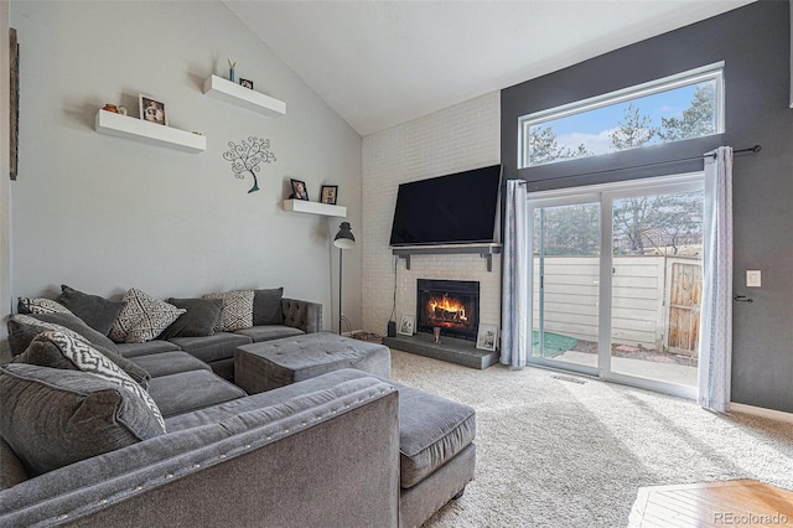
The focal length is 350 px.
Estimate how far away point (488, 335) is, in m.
4.188
